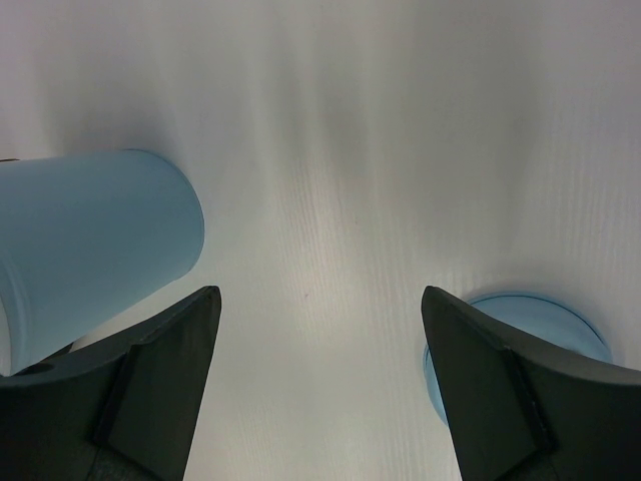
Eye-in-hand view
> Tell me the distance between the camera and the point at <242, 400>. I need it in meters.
0.327 meters
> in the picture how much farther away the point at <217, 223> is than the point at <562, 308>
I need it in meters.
0.057 meters
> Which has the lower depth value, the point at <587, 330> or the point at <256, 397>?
the point at <587, 330>
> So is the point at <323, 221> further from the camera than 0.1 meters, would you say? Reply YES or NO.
YES
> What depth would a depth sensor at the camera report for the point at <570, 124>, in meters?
0.201 meters
